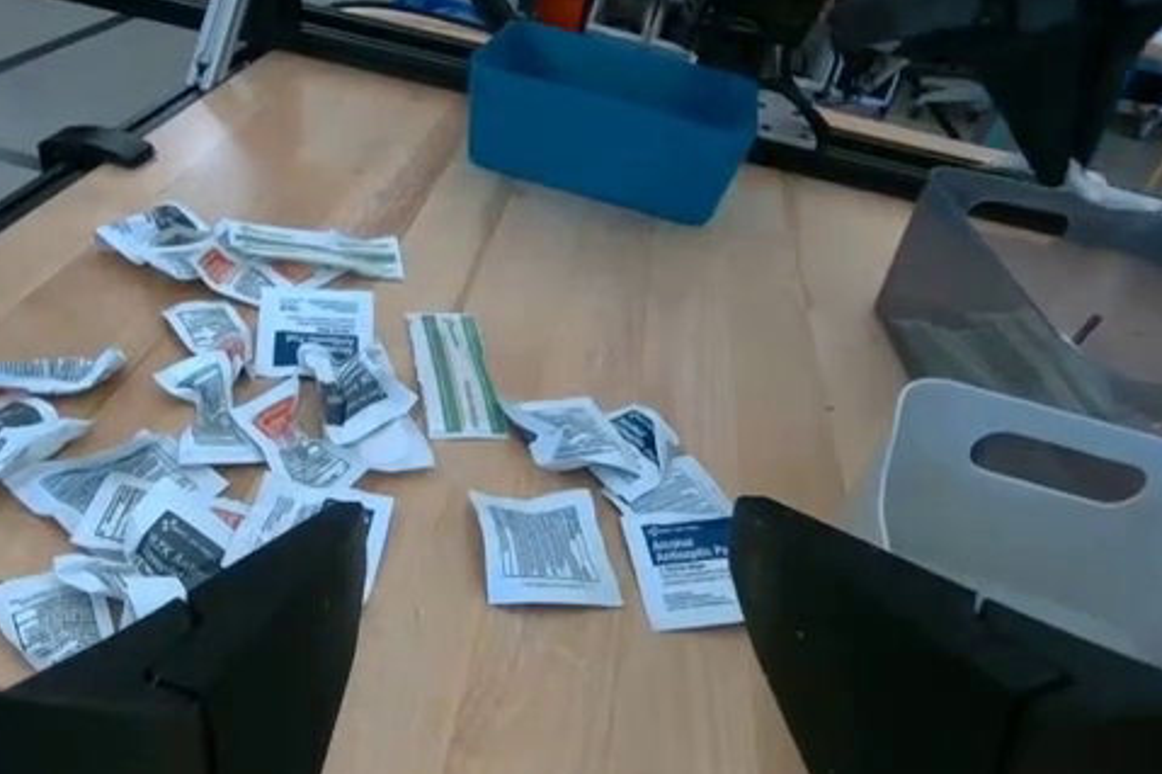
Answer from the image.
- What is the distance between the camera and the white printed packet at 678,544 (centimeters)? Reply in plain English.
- Measured from the camera, the white printed packet at 678,544 is 29.6 cm away.
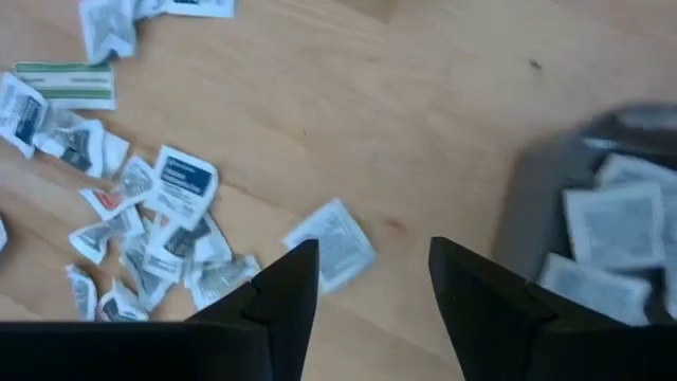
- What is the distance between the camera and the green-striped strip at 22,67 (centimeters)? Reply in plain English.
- Measured from the camera, the green-striped strip at 22,67 is 26.2 cm away.
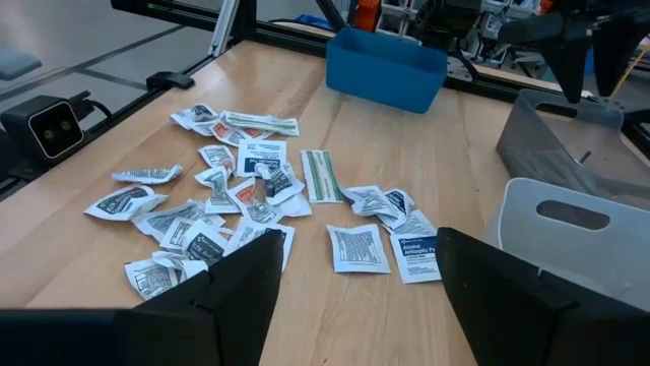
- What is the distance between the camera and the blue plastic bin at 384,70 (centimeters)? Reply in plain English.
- Measured from the camera, the blue plastic bin at 384,70 is 48.3 cm away.
